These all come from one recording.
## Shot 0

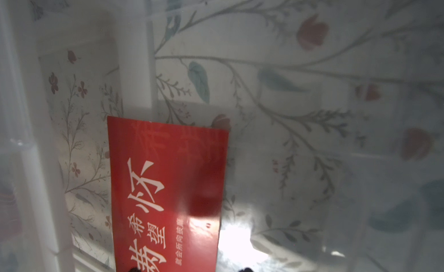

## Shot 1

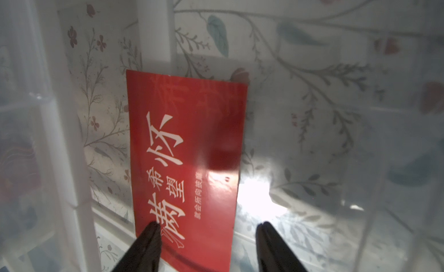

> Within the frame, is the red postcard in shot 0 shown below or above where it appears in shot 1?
Below
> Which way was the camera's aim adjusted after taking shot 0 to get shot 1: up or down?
Down
